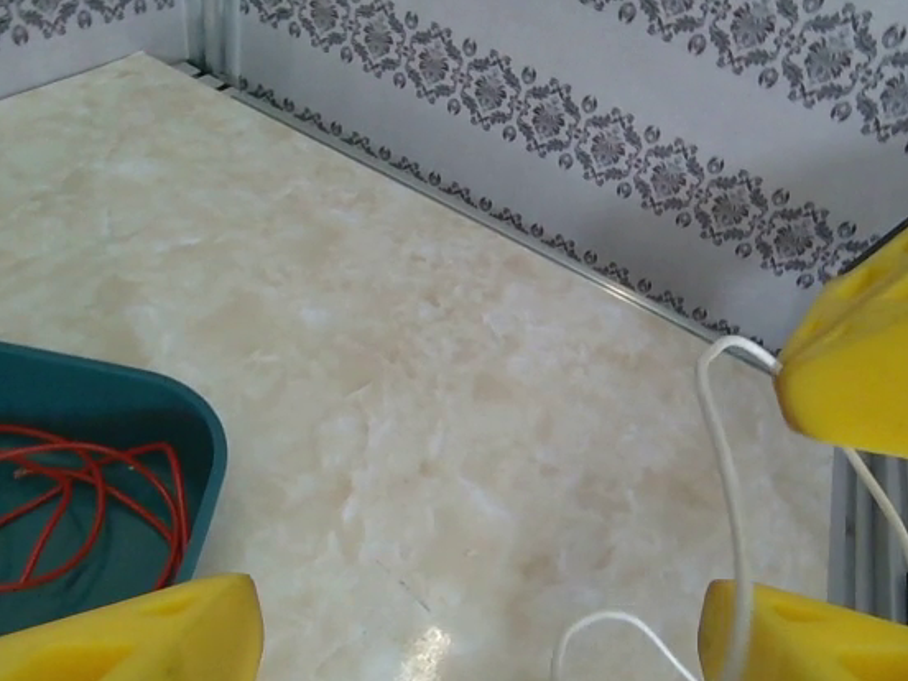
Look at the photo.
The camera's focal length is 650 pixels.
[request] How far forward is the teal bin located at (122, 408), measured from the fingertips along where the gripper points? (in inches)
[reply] about 7.8in
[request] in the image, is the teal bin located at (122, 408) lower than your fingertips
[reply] no
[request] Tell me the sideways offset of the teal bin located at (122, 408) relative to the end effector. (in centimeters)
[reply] 17.2cm left
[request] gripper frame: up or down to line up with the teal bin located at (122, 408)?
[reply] down
